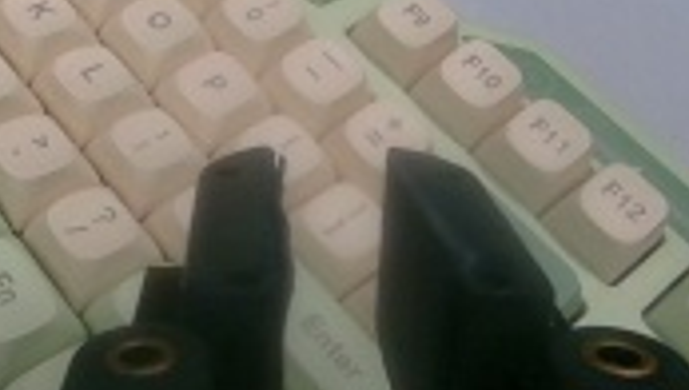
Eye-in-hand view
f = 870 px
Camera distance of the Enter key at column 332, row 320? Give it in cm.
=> 14.4 cm
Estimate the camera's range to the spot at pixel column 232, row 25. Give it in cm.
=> 17.5 cm
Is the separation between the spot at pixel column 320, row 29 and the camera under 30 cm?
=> yes
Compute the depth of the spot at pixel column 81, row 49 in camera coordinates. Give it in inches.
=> 6.4 in
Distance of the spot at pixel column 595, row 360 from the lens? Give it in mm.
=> 73 mm
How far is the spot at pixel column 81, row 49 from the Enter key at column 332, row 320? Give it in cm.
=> 7.2 cm
